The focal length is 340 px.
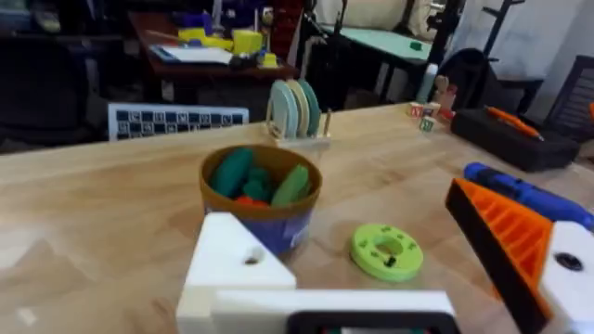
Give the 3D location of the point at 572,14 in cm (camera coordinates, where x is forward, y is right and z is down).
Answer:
(197.8, 162.5, -91.3)

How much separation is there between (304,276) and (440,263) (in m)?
0.182

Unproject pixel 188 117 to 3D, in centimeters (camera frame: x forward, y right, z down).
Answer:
(154.6, -48.2, -24.3)

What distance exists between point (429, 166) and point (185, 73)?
108.8 centimetres

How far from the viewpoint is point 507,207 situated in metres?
0.142

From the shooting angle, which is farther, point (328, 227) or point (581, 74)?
point (581, 74)

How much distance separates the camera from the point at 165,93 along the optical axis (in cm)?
223.5

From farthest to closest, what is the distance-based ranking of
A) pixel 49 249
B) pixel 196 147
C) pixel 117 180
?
pixel 196 147 → pixel 117 180 → pixel 49 249

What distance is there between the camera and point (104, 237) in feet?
1.256

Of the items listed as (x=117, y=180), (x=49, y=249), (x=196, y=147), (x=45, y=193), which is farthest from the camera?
(x=196, y=147)

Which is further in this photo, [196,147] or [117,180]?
[196,147]

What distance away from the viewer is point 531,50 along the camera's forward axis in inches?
78.88

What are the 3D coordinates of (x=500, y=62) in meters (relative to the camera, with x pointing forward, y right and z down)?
(1.969, 1.203, -0.628)

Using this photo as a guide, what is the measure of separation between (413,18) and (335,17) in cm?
64.7

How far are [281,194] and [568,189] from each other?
650 mm

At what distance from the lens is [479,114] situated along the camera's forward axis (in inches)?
33.33

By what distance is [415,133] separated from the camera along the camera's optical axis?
829mm

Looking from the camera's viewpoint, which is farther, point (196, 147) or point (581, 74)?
point (581, 74)

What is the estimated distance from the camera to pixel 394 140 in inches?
30.26

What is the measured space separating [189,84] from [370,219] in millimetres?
1245

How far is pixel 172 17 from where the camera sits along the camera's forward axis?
2059 millimetres

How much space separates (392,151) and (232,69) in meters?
0.987

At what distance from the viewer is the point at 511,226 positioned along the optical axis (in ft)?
0.436
